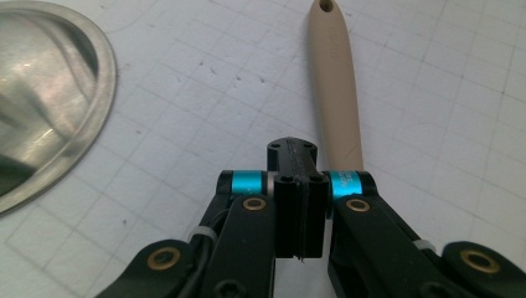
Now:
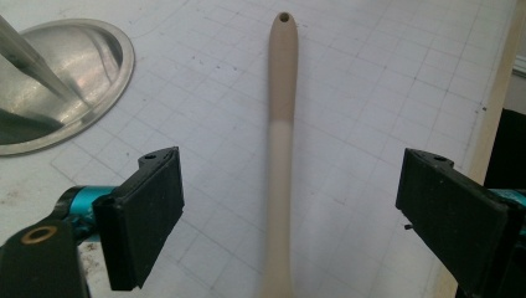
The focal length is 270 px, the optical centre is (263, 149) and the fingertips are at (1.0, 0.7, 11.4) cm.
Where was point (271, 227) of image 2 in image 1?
out of view
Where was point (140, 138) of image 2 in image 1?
[140, 195]
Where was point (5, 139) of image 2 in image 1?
out of view
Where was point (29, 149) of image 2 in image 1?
out of view
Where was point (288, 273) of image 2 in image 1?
out of view
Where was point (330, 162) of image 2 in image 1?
[412, 223]
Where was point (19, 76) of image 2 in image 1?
out of view
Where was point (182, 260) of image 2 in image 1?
out of view
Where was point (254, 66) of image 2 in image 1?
[289, 76]
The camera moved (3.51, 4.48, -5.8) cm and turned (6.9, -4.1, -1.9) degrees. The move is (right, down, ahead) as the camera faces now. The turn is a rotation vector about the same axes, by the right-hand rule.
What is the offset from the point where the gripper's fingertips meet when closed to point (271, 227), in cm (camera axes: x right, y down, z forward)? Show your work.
Same point in image 1: out of view, so can't triangulate
Depth by eye: about 15.7 cm
Right of the camera = (x - centre x) * depth / focal length = (271 - 263) * 15.7 / 270 = 0.5 cm
Down from the camera = (y - centre y) * depth / focal length = (227 - 149) * 15.7 / 270 = 4.5 cm
Offset = (right, down, depth) - fingertips = (0.5, 4.5, 15.7) - (1.0, 0.7, 11.4) = (-0.5, 3.8, 4.3) cm
Is that point where the fingertips would close? no
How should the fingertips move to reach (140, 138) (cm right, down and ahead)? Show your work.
Same point in image 1: (140, 195)
Lens distortion: small
Without the rotation = (140, 195) rotated by (-6.9, 4.1, 1.9) degrees = (158, 224)
Parallax in y = 224 - 138 = 86 px
Pixels from centre = 224 - 149 = 75 px
Depth = (focal length * move down - pixels from centre * move ahead) / parallax = (270 * 4.48 - 75 * (-5.8)) / 86 = (1209.6 - (-435)) / 86 = 1644.6 / 86 = 19.1 cm
Right of the camera = (x - centre x) * depth / focal length = (140 - 263) * 19.1 / 270 = -8.7 cm
Down from the camera = (y - centre y) * depth / focal length = (138 - 149) * 19.1 / 270 = -0.8 cm
Offset = (right, down, depth) - fingertips = (-8.7, -0.8, 19.1) - (1.0, 0.7, 11.4) = (-9.7, -1.5, 7.7) cm
Is that point where the fingertips would close? no
